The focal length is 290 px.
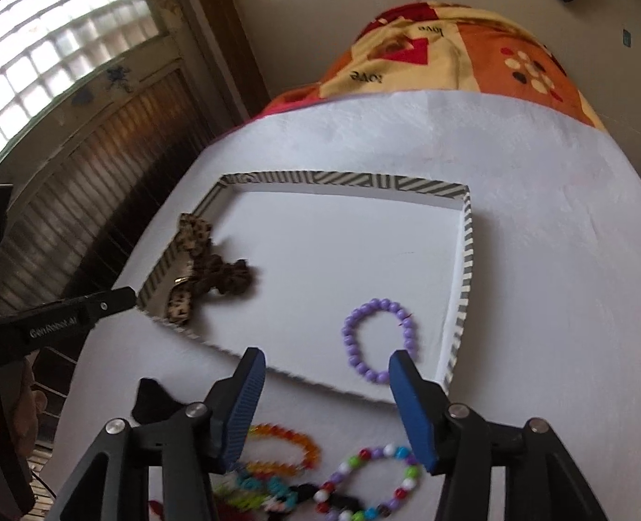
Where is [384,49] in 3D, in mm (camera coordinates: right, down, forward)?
(118, -401, 420)

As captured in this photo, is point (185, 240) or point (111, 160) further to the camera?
point (111, 160)

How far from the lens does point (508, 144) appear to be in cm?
29.7

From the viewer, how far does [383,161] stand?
0.35 metres

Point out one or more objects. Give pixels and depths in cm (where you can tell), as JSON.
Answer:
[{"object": "brown scrunchie", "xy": [207, 271], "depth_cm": 28.3}, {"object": "black hairband", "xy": [151, 401], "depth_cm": 20.1}, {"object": "purple bead bracelet", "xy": [377, 338]}, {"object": "patterned blanket", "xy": [454, 57], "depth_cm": 35.9}, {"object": "orange bead bracelet", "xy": [286, 443]}, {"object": "multicolour bead bracelet", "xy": [370, 485]}]

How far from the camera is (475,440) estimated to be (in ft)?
0.18

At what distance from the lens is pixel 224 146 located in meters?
0.48

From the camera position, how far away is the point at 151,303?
0.974 feet

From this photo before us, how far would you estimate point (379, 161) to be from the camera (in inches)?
13.70

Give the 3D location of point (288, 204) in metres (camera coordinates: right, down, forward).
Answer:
(-0.041, -0.071, 0.358)

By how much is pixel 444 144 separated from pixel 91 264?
1.995ft

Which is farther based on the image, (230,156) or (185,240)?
(230,156)

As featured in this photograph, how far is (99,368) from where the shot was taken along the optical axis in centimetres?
27.4

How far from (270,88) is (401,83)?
52.1 centimetres

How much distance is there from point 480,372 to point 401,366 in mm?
136

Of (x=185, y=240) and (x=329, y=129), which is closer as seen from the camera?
(x=185, y=240)

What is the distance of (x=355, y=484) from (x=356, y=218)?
0.26 meters

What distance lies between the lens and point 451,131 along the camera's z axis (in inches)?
12.74
